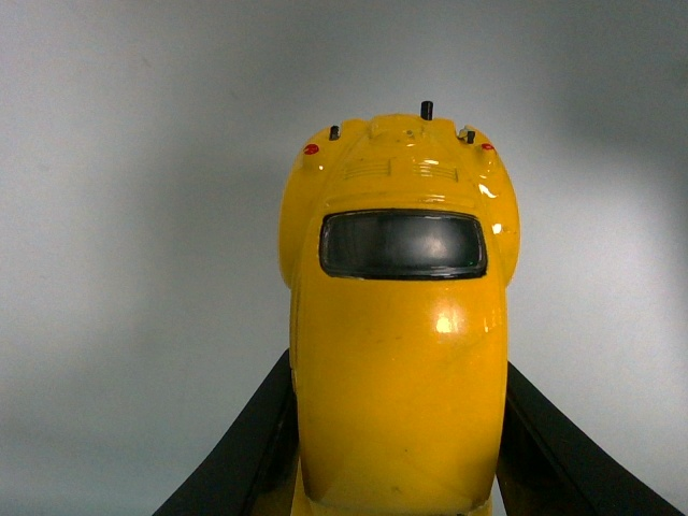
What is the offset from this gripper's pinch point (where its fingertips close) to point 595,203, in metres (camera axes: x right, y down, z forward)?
(0.101, -0.048, 0.085)

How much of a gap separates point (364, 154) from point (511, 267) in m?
0.03

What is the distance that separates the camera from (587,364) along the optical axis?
0.622 feet

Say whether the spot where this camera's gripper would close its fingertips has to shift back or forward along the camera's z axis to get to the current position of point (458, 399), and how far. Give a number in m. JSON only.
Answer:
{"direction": "back", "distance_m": 0.034}

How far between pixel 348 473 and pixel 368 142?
5.7 cm

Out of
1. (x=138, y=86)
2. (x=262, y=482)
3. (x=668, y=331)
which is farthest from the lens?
(x=138, y=86)

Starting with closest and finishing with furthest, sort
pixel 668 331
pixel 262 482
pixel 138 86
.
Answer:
pixel 262 482 < pixel 668 331 < pixel 138 86

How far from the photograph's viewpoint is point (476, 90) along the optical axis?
0.629 ft

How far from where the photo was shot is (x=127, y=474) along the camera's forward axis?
0.758 feet

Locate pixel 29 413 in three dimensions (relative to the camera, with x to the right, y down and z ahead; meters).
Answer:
(-0.177, 0.084, 0.240)

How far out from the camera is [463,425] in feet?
0.22

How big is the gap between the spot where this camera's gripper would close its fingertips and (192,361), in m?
0.15

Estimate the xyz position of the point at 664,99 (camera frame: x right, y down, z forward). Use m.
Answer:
(0.137, -0.070, 0.181)

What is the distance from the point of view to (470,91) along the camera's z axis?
0.19 meters

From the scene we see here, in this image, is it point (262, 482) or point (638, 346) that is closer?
point (262, 482)

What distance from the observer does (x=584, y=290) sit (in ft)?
0.62

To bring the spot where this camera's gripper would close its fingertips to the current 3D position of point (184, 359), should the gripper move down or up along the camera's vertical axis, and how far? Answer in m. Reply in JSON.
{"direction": "down", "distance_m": 0.028}

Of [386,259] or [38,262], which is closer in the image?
[386,259]

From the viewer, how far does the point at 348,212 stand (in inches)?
2.77

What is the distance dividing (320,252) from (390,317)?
0.02m

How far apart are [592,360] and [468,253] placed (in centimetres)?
15.7

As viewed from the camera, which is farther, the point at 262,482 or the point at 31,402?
the point at 31,402

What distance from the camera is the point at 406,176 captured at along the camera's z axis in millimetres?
72

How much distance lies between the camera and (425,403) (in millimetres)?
67

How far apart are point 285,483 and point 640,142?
0.646ft

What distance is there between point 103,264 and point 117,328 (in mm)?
35

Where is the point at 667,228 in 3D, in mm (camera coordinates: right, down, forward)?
(139, -15, 182)
